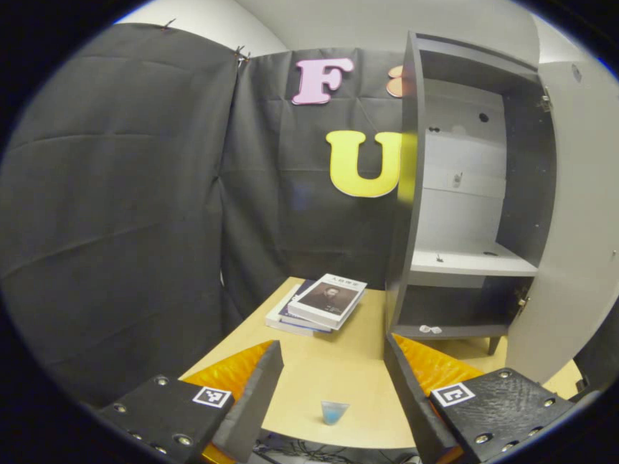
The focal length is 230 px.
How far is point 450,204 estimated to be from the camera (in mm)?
663

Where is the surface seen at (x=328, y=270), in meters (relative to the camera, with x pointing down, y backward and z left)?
(0.209, -1.086, -0.088)

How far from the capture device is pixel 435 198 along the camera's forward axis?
26.62 inches

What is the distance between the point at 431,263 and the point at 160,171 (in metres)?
1.018

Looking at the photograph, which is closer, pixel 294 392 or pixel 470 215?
pixel 294 392

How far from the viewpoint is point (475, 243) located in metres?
0.620

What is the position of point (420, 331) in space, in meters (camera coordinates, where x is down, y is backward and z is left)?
(0.299, -0.494, -0.283)

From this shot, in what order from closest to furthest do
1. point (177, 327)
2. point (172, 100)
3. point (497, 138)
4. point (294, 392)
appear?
point (294, 392)
point (497, 138)
point (172, 100)
point (177, 327)

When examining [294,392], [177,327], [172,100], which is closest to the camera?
[294,392]

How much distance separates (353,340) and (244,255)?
713 millimetres

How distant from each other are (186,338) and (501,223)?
1460 mm

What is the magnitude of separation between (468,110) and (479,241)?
0.547 m

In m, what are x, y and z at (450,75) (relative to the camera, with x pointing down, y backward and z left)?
(-0.583, -0.463, -0.441)

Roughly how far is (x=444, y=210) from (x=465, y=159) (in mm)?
222

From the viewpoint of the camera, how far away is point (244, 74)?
0.940 meters

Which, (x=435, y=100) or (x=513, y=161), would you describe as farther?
(x=435, y=100)

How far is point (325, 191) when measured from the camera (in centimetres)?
99.8

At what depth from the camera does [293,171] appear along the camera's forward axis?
3.351 ft

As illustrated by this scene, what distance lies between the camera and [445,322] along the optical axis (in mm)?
516

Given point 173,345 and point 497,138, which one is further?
point 173,345

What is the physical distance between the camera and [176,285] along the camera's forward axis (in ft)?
2.862

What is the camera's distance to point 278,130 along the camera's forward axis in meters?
1.006

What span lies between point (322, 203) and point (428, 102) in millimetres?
655
